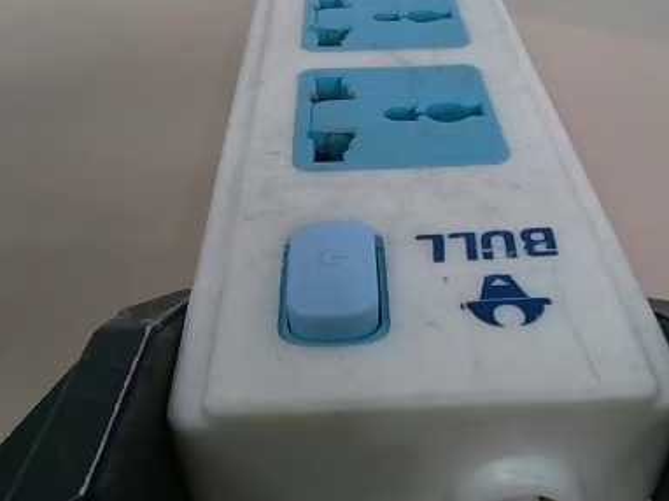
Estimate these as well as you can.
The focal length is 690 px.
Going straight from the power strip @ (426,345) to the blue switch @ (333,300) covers 1 centimeter.
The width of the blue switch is 1 centimeter.
